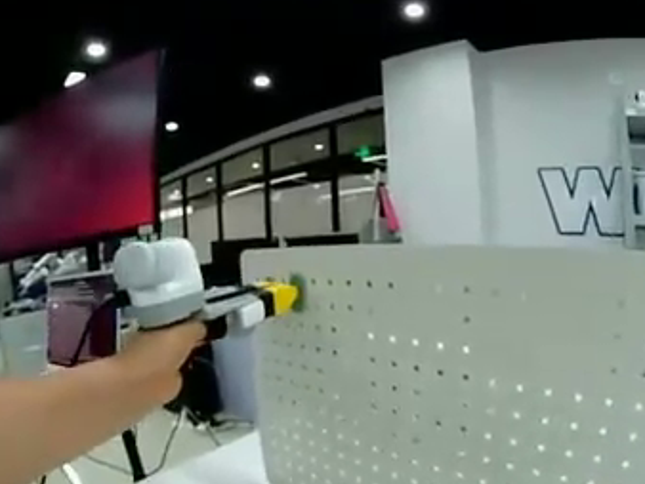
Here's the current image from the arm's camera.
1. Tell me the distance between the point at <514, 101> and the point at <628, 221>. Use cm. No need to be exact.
134cm
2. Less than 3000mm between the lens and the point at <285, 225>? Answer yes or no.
No
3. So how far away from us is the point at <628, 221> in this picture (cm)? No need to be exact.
152cm
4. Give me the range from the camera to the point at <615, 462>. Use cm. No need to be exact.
22cm
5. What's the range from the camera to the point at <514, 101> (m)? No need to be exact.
2.52m
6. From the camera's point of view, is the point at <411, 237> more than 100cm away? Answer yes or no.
Yes
